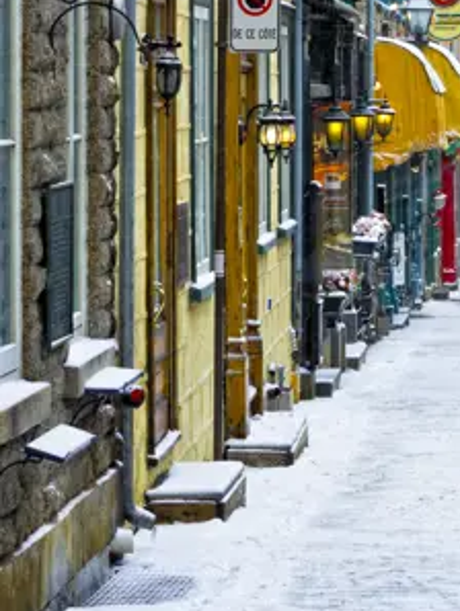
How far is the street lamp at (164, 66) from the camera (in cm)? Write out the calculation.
Opposite edges: (146, 36), (170, 103)
Real size: about 36.5 cm
Apparent size = sqrt((170 - 146)^2 + (103 - 36)^2) = 71 px
Focal length: about 2350 px
Distance from the camera = focal length * real size / apparent size = 2350 * 36.5 / 71 = 1208.1 cm
